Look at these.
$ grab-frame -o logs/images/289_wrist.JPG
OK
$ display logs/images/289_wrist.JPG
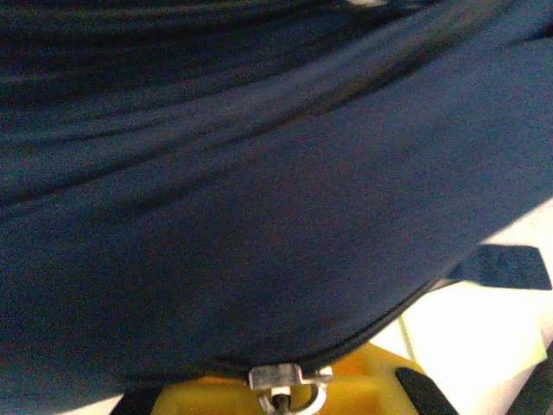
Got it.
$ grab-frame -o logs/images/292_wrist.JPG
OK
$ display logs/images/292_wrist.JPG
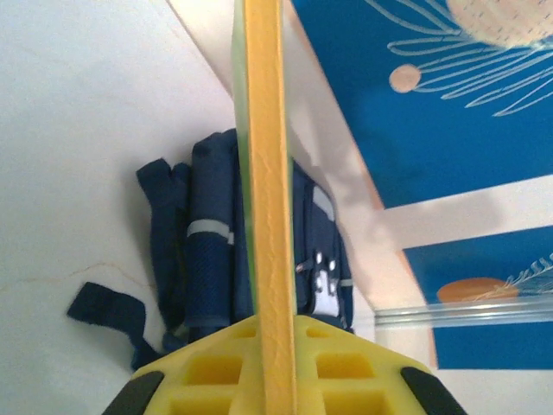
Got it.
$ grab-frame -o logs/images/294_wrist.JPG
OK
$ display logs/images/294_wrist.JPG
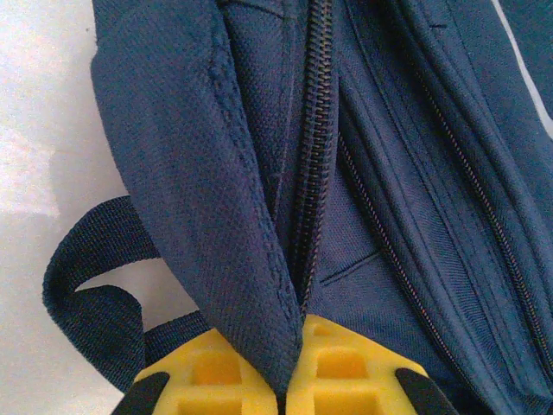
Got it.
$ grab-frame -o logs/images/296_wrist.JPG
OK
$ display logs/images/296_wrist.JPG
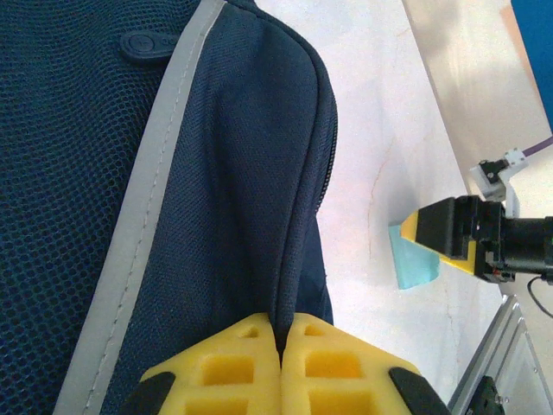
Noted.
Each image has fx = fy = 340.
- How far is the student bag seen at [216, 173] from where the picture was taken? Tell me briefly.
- It's about 100 millimeters away.
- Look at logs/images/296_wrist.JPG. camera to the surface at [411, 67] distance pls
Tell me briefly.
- Depth: 538 millimeters.
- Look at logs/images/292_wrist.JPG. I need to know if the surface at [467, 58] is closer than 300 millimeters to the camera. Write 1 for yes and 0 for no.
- 0
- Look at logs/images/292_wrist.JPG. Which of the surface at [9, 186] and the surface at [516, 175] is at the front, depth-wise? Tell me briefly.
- The surface at [9, 186] is nearer.
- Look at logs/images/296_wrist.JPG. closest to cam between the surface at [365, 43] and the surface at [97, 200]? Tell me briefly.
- The surface at [97, 200], it seems.
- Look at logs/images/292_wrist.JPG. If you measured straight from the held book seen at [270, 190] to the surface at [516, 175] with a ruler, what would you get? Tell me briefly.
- Close to 569 millimeters.
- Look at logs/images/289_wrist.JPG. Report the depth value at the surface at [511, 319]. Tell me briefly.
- It's roughly 176 millimeters from the lens.
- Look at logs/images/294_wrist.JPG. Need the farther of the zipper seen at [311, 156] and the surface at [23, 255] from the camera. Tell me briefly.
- That would be the surface at [23, 255].
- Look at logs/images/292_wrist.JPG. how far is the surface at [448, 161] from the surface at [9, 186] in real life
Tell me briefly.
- 511 millimeters
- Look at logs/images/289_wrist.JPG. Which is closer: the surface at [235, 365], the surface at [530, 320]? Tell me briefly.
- That's the surface at [235, 365].
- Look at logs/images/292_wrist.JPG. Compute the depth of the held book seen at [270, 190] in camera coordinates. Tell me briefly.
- The camera is 55 millimeters from the held book seen at [270, 190].
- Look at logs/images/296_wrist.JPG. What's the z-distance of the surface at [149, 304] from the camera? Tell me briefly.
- I'd estimate 82 millimeters.
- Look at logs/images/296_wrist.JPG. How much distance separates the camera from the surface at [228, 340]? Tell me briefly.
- 76 millimeters from the camera.
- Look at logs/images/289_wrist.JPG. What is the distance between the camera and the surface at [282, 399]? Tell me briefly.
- 59 millimeters from the camera.
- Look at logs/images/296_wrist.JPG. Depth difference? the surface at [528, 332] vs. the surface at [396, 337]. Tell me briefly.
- 264 millimeters behind.
